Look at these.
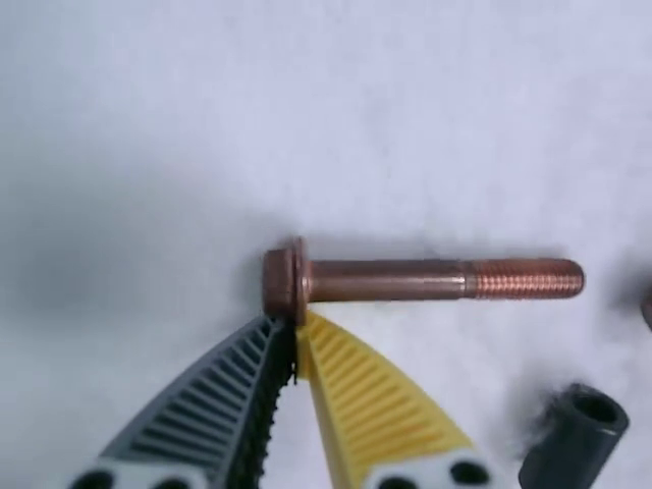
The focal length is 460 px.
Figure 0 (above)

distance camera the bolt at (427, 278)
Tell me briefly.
About 10.9cm from the camera.
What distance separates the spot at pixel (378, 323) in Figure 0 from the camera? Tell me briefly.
About 12.3cm.
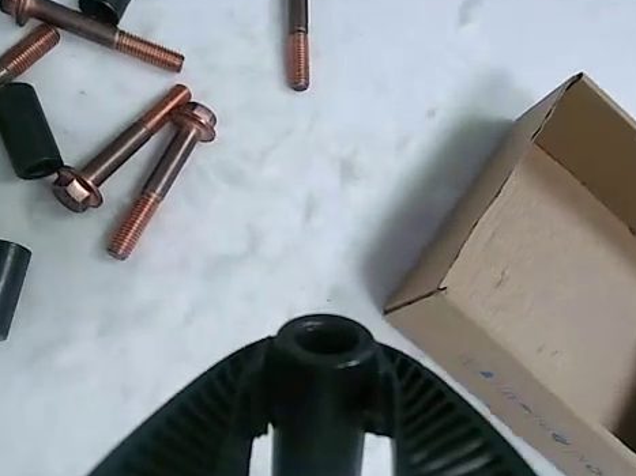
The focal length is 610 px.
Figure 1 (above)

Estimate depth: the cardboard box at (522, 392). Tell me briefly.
It's 25.0cm away.
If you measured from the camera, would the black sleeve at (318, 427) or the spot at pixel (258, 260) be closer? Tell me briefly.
The black sleeve at (318, 427), by the look of it.
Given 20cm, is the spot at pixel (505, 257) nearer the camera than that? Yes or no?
no
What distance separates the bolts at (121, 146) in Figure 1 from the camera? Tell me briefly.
25.5cm or so.
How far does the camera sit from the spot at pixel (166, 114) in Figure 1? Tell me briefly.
The spot at pixel (166, 114) in Figure 1 sits about 26.8cm away.
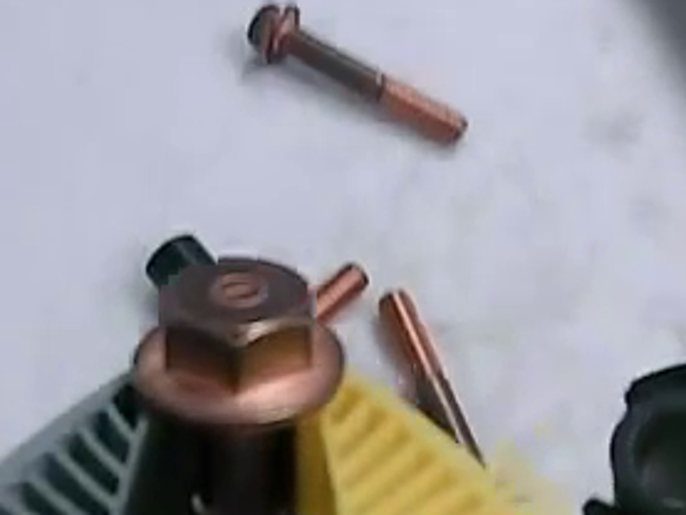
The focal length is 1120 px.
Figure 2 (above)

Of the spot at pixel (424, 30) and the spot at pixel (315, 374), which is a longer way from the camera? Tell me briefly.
The spot at pixel (424, 30), it's more distant.
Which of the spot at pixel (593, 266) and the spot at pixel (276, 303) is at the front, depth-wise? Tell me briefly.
The spot at pixel (276, 303) is in front.
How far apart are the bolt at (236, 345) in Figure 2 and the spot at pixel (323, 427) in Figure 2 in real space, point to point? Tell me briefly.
1.2cm
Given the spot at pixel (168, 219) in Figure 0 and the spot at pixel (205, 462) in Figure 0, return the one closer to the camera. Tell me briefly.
The spot at pixel (205, 462) in Figure 0, it seems.
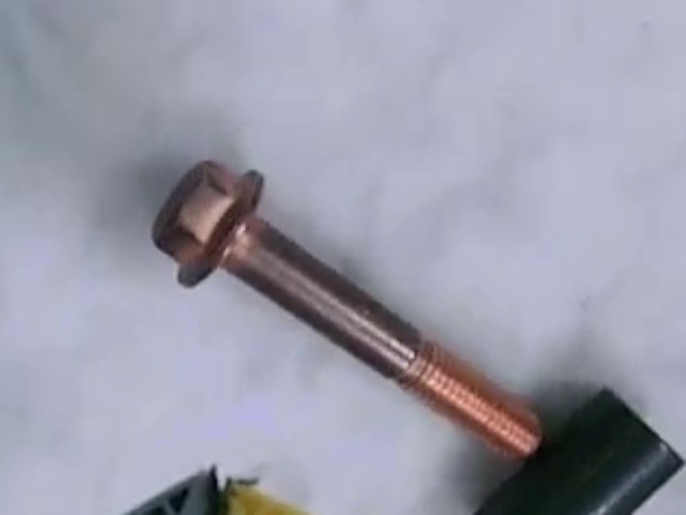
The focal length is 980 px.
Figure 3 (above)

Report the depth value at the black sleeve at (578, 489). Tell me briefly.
The black sleeve at (578, 489) sits about 16.4cm away.
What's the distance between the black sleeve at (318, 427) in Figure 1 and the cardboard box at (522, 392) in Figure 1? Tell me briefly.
Just about 16.3cm.
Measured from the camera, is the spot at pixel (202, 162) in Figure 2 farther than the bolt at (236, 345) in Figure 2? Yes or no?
yes
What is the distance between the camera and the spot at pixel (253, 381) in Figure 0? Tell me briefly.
Approximately 9.6cm.
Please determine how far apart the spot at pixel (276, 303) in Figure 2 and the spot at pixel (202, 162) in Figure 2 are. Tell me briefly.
It's about 23.3cm.
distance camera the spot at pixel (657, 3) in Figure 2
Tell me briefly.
Roughly 36.0cm.
